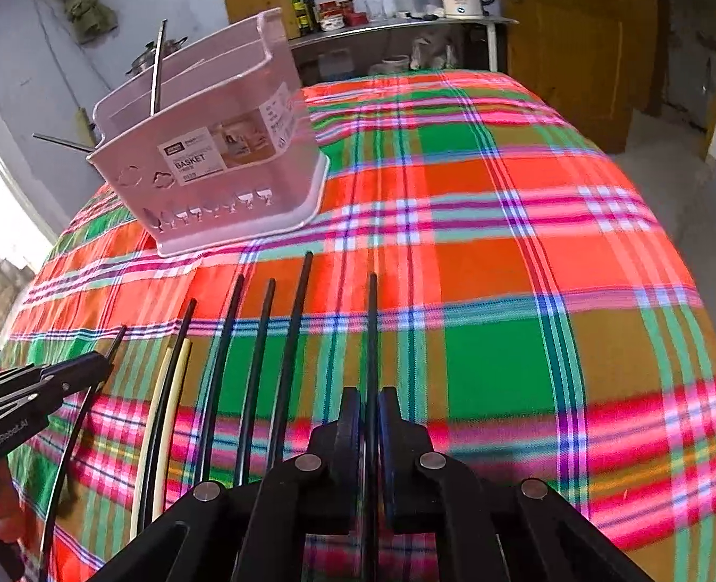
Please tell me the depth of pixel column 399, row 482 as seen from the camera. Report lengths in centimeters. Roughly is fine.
Approximately 7 centimeters
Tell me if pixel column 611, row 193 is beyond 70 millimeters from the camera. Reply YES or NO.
YES
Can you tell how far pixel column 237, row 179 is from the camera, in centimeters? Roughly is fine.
Approximately 19 centimeters
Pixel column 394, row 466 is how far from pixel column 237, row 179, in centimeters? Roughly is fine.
Approximately 18 centimeters
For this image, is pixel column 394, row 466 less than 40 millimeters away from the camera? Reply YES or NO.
NO
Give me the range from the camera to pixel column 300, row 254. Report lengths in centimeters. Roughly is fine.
Approximately 19 centimeters
